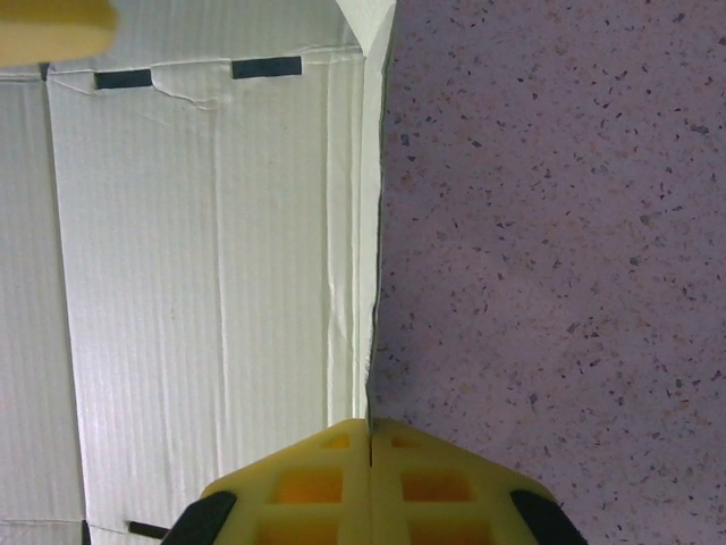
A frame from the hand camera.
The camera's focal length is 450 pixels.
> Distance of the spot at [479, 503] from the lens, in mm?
Approximately 61 mm
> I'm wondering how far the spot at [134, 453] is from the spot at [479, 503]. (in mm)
Approximately 141 mm
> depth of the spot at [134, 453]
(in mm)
Approximately 157 mm
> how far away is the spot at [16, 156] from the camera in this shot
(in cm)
Approximately 15.8 cm
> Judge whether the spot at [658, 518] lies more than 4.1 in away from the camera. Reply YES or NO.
YES
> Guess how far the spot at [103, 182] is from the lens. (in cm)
Approximately 15.8 cm
